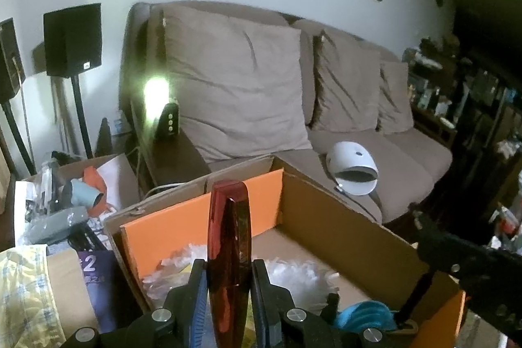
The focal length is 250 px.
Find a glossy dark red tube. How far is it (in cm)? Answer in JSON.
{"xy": [230, 234], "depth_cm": 10.2}
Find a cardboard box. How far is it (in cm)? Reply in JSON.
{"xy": [298, 219], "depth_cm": 36.0}
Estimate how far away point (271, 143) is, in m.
0.82
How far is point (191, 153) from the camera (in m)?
0.50
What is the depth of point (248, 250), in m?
0.11
